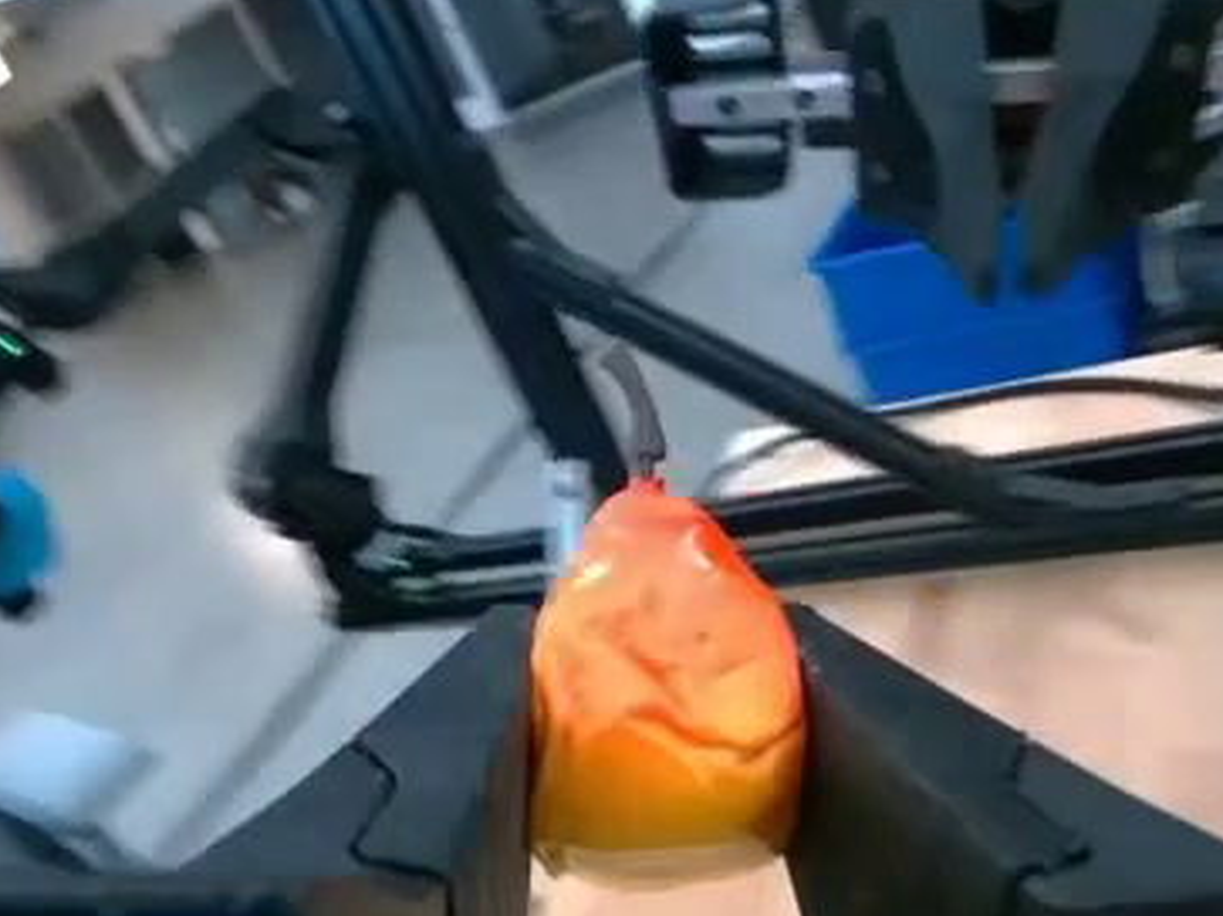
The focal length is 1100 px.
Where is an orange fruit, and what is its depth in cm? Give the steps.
Location: (657, 677)
Endpoints: (538, 618), (785, 618)
Apparent size = 785 - 538 = 247 px
Real size: about 2.2 cm
Depth = focal length * real size / apparent size = 1100 * 2.2 / 247 = 9.8 cm
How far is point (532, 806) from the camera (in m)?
0.089
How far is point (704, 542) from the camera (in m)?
0.103
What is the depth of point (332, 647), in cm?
281.9
